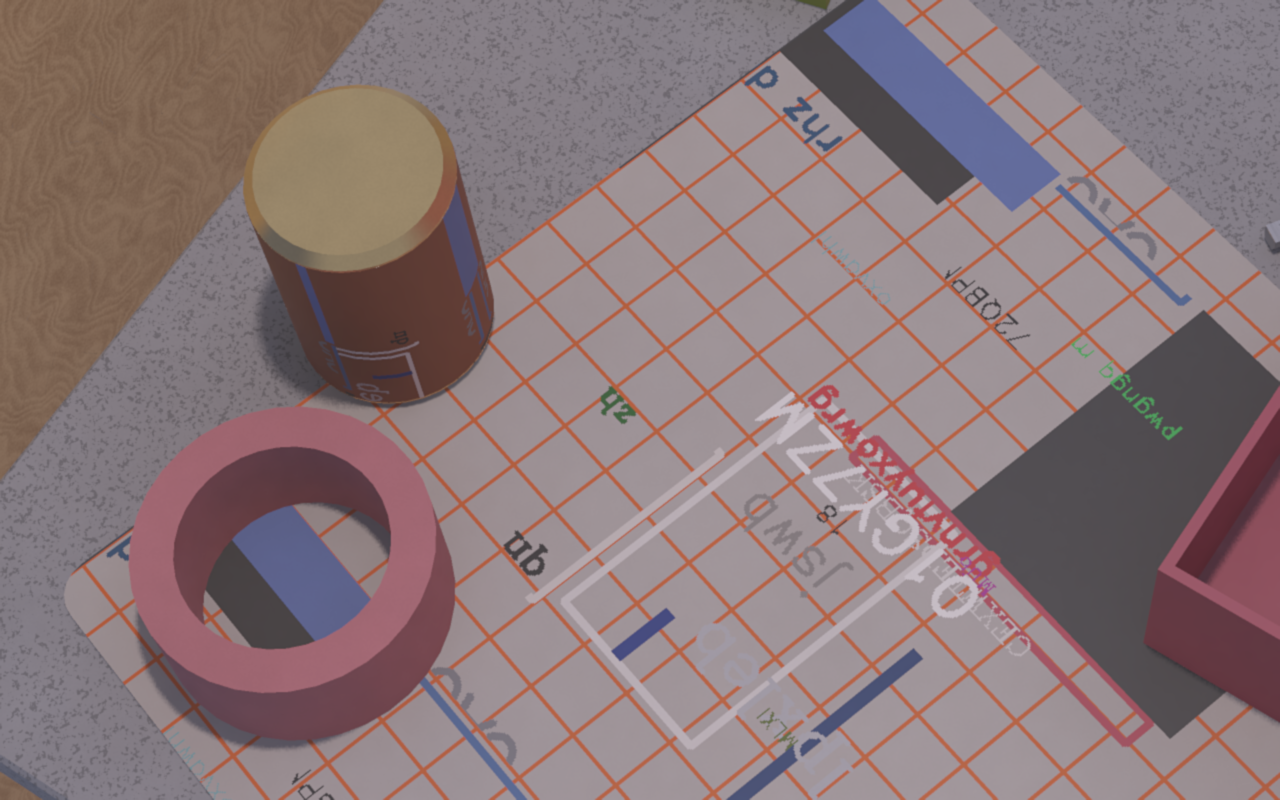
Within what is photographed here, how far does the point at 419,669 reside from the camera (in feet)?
3.34

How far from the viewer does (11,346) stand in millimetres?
1409

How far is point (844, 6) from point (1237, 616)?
0.32m

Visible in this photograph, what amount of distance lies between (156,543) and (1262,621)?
1.230 feet

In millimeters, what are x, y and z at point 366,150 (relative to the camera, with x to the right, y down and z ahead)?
(-94, -85, 995)

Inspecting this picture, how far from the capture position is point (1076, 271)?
107.6 cm

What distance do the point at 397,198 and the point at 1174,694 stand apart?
12.45 inches

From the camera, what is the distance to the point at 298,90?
1.54m

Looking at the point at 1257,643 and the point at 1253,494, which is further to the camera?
the point at 1253,494

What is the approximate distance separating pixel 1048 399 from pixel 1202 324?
2.53 inches

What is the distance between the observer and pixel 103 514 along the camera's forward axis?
42.01 inches

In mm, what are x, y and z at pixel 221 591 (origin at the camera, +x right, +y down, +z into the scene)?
(-151, 69, 1048)

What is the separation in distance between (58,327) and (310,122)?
1.556 ft

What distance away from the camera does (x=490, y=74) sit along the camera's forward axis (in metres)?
1.14

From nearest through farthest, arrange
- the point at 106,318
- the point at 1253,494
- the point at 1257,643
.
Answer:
the point at 1257,643 < the point at 1253,494 < the point at 106,318

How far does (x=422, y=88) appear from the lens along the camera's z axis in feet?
3.73

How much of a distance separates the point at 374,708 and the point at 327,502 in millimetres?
86

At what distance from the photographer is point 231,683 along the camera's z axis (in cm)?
98.0

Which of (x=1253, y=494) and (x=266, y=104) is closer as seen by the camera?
(x=1253, y=494)

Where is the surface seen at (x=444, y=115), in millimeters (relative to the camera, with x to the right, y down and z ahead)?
(-76, -111, 1131)

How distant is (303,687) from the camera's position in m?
0.98

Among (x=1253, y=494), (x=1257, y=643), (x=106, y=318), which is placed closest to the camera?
(x=1257, y=643)
